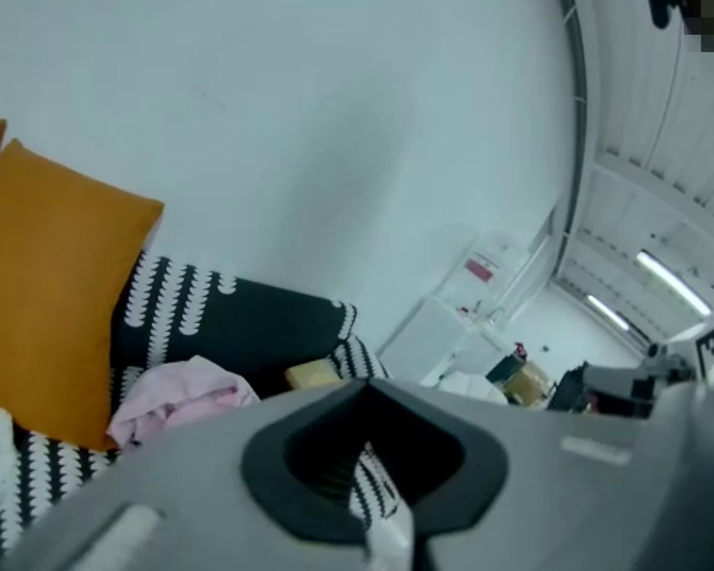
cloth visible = yes
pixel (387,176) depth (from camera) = 63 cm
